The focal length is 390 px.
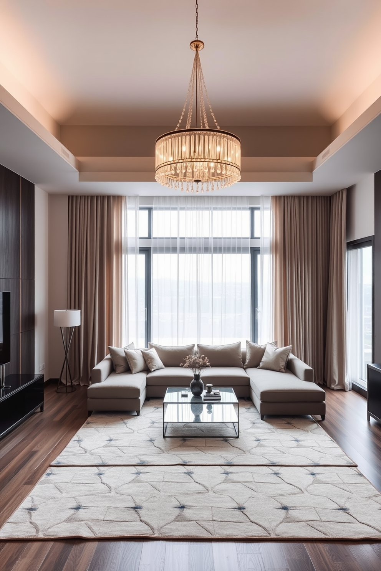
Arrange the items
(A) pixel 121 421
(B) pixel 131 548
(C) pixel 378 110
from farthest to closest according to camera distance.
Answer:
(A) pixel 121 421, (C) pixel 378 110, (B) pixel 131 548

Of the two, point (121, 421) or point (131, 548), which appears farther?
point (121, 421)

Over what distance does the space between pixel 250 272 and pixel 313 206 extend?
1427 millimetres

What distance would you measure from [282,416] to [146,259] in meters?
3.20

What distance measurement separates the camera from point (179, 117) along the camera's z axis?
17.1ft

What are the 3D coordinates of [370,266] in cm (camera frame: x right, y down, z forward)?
(243, -26, 525)

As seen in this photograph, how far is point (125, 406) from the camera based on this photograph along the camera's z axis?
451 cm

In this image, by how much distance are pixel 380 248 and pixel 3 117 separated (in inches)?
171

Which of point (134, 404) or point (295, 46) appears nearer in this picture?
point (295, 46)

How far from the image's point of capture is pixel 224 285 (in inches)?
245

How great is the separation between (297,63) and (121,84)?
190cm

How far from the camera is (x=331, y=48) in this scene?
367cm

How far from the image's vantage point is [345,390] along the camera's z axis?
18.7 feet

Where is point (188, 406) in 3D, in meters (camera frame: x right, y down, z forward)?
(-0.02, 1.33, 4.25)

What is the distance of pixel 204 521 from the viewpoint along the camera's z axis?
2473 millimetres

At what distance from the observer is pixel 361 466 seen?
3242 mm

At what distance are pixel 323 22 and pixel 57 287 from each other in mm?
4887

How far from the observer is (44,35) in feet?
11.3

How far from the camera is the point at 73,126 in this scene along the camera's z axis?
5.31 meters

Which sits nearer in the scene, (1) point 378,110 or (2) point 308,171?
(1) point 378,110

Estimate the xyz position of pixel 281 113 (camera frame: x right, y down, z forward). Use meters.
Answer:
(1.18, -2.25, 5.06)

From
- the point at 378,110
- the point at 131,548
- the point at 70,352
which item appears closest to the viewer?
the point at 131,548

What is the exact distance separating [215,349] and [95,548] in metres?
3.53
